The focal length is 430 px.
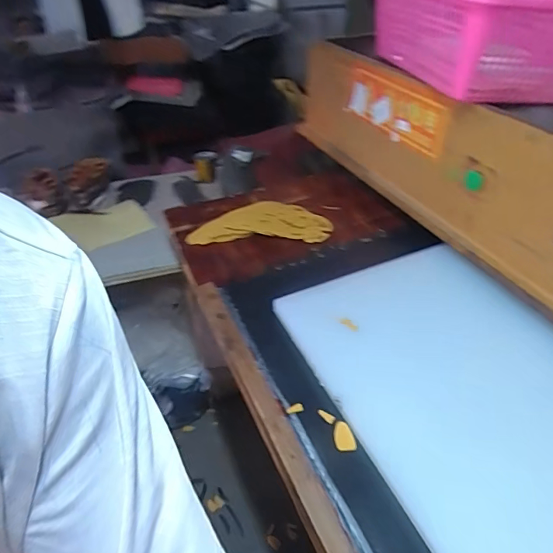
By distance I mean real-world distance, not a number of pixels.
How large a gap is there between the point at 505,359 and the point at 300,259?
0.468 m

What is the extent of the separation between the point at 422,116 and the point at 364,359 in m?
0.541

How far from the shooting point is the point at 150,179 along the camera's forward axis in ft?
5.319

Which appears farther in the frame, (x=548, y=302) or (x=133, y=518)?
(x=548, y=302)

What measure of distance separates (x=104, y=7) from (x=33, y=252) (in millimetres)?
1154

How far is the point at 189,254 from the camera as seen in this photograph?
1046 millimetres

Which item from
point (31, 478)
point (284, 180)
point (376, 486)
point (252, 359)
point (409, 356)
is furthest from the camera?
point (284, 180)

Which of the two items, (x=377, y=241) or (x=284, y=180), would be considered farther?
(x=284, y=180)

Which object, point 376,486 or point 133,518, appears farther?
point 376,486

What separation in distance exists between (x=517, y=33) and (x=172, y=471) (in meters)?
0.889

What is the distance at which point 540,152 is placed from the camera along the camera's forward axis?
2.385 feet

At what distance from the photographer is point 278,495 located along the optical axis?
145.2cm

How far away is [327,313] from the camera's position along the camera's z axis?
0.897 metres

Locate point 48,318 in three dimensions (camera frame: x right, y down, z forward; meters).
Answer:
(-0.100, 0.018, 0.189)

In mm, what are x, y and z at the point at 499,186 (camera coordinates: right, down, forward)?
(425, -173, 825)

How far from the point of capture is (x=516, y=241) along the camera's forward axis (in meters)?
0.823

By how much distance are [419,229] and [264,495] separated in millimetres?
1022

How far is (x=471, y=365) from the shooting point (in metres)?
0.825

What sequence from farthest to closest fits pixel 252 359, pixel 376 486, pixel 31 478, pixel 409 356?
pixel 409 356 → pixel 252 359 → pixel 376 486 → pixel 31 478

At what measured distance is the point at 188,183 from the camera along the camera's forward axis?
1.587 m

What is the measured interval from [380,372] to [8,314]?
2.635ft

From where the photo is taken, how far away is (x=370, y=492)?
0.606 m

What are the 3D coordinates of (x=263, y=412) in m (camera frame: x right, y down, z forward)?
(-0.020, 0.216, 0.689)
